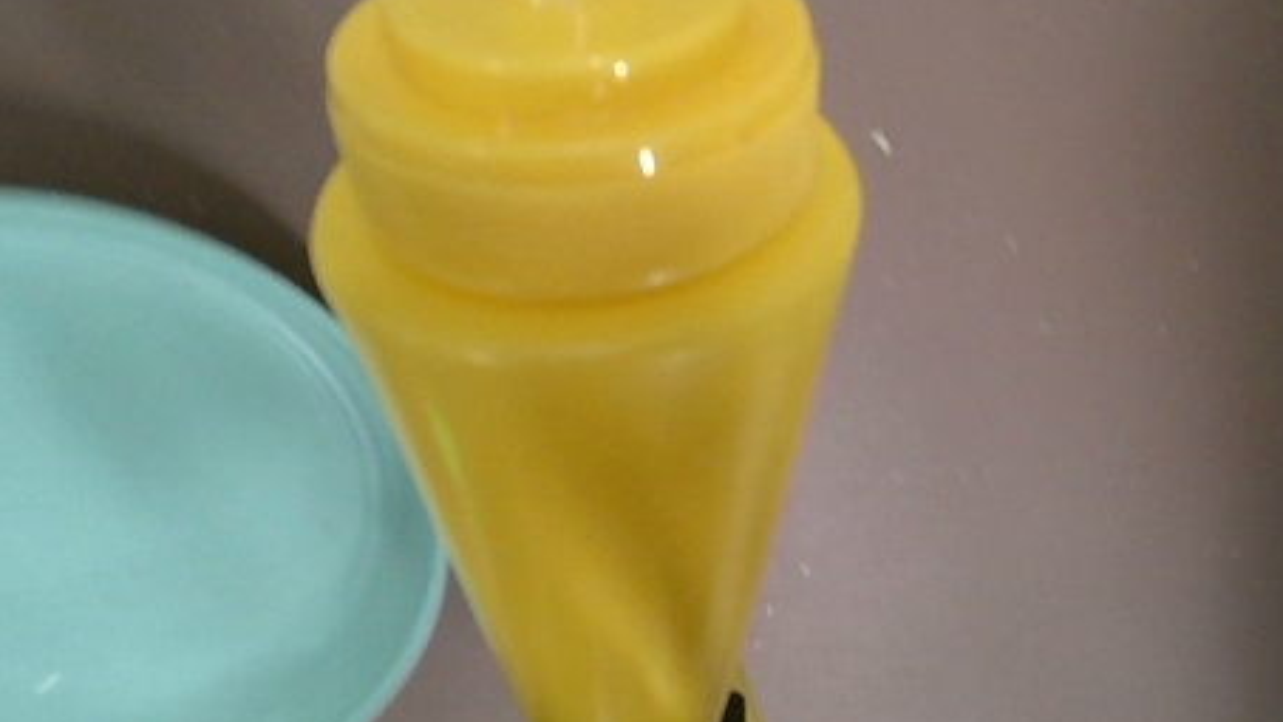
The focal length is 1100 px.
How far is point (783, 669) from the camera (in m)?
0.413
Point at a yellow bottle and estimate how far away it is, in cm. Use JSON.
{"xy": [587, 219], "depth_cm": 8.4}
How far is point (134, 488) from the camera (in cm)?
29.5
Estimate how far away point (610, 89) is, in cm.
8.1
